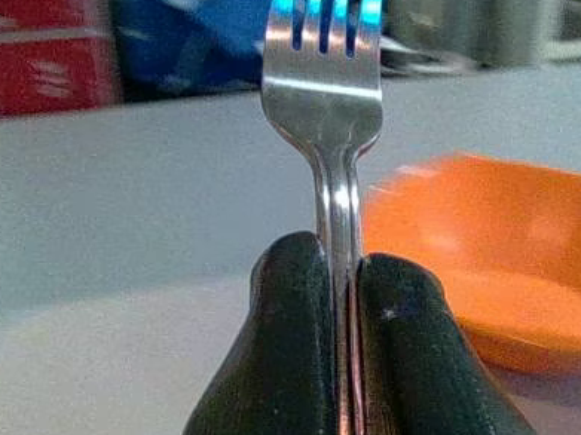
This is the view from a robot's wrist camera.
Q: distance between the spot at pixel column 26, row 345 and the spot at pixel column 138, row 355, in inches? approximately 2.5 inches
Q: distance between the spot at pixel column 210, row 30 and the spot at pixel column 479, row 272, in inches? approximately 24.3 inches
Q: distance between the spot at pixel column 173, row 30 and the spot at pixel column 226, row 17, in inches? approximately 3.0 inches
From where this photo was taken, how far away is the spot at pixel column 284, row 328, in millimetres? approximately 72 millimetres
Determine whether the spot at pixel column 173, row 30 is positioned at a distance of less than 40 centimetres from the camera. no
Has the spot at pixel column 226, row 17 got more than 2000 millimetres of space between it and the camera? no
